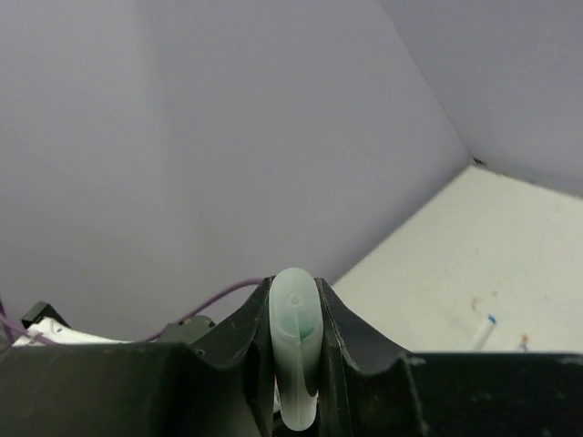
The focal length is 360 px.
Input: I'd like to know the distance between the spot at pixel (22, 211) and the pale pen seen at (295, 346). Give it in millimeters.
Output: Approx. 798 millimeters
Input: Determine whether the spot at pixel (510, 156) is positioned farther from the camera than the pale pen seen at (295, 346).
Output: Yes
Input: I need to know: is the spot at pixel (8, 279) over 350 millimeters from the camera?
Output: Yes
Input: How much is the distance from the spot at pixel (225, 152) to the spot at pixel (53, 192), in millimeters?
Output: Approx. 339 millimeters
Input: Estimate depth: the spot at pixel (514, 185). Give it in millimeters.
Output: Approx. 683 millimeters
Input: Are the camera and the spot at pixel (22, 211) separated by more than 290 millimeters?
Output: Yes
